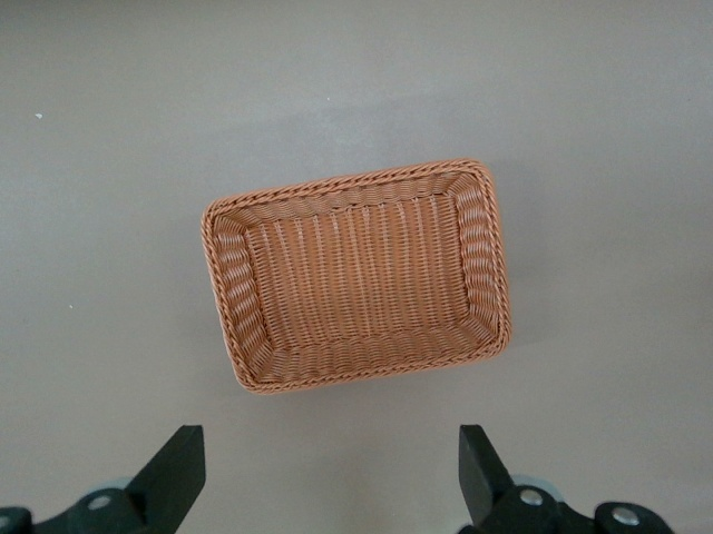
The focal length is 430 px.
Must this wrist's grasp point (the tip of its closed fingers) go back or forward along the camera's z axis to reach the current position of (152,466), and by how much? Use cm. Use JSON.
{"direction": "back", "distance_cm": 4.4}

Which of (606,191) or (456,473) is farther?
(456,473)

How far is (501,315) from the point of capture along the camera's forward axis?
0.514m

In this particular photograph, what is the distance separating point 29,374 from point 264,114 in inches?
18.66

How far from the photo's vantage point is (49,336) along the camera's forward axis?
0.574 meters

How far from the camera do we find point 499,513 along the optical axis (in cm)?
9.9

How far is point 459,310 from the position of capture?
57.3cm

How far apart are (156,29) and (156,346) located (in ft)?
1.311

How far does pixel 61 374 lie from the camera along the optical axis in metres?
0.583

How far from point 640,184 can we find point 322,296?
43.8 cm

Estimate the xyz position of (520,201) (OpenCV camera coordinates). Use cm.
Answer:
(20.8, -9.1, 55.6)

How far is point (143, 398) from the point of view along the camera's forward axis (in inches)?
23.22

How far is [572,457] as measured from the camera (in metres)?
0.615

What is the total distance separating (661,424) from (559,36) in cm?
54.6

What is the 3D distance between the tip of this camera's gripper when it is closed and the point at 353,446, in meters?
0.479

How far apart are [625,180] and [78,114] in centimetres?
69.7

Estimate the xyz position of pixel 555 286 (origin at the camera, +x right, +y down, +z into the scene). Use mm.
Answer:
(261, 20, 575)

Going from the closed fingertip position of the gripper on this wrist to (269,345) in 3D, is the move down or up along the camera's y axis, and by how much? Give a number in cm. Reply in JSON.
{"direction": "down", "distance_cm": 3.6}

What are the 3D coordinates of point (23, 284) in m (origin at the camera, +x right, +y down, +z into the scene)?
(-0.442, 0.016, 0.562)

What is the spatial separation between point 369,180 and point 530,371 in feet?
1.133

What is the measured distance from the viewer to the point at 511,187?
55.3 cm

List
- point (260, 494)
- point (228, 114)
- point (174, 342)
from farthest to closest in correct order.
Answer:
1. point (260, 494)
2. point (174, 342)
3. point (228, 114)

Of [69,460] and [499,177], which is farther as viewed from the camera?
[69,460]

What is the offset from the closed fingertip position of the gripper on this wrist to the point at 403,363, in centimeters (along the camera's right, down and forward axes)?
(6.4, 4.9, 36.3)

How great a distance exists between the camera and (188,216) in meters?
0.552

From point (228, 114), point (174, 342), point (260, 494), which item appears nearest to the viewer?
point (228, 114)

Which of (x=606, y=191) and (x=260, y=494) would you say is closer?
(x=606, y=191)
